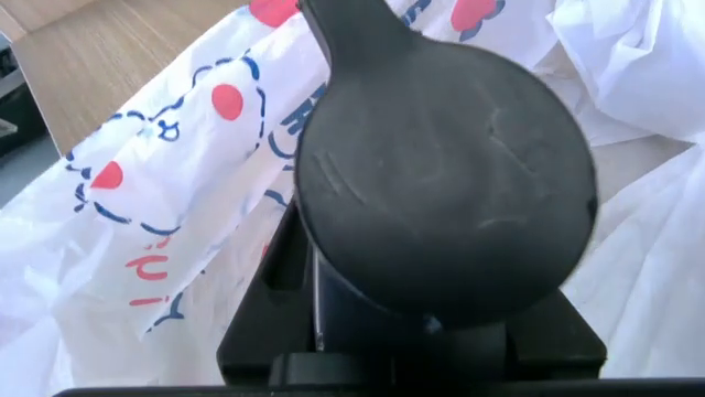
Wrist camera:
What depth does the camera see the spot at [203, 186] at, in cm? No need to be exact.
11

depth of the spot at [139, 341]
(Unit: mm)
126

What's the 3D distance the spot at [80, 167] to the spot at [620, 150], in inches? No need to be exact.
9

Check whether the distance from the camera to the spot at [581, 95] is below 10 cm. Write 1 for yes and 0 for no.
0

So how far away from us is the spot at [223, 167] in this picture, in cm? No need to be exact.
11

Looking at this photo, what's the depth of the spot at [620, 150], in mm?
192

